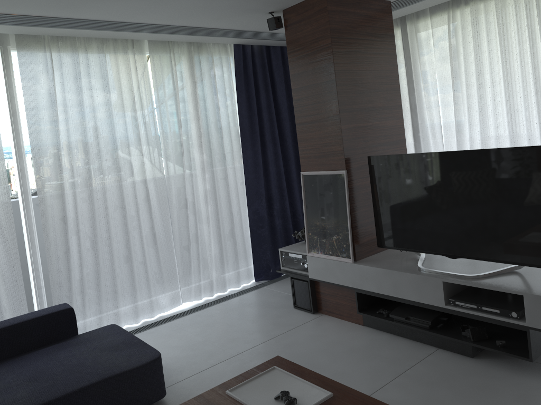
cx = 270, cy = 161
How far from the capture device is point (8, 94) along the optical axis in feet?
12.3

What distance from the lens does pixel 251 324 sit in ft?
12.7

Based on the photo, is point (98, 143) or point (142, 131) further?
point (142, 131)

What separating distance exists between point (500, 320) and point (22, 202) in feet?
11.6

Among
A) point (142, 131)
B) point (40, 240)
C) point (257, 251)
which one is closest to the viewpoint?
point (40, 240)

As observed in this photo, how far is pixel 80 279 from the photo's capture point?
389cm

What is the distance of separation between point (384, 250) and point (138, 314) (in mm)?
2238

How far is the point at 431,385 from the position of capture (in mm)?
2660

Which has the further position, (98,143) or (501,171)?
(98,143)

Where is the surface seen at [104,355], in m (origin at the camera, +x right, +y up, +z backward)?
(-1.01, -1.19, -2.85)

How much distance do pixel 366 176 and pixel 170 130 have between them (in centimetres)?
197

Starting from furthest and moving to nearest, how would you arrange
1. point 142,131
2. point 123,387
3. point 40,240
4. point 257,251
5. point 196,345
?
point 257,251, point 142,131, point 40,240, point 196,345, point 123,387

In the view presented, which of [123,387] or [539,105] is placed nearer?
[123,387]

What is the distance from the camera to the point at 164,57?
14.7 ft

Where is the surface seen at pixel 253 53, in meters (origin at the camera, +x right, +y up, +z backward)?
(-0.18, 1.18, -5.11)

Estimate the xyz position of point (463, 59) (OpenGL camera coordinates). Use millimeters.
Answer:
(1766, 926, -4268)

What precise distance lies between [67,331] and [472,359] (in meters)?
2.69

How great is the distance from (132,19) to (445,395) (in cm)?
330

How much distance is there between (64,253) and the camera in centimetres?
380

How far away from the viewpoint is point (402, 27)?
470 cm

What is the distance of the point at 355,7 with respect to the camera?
367cm

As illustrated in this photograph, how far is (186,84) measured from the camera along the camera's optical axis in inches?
183

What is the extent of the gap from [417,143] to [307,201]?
156cm
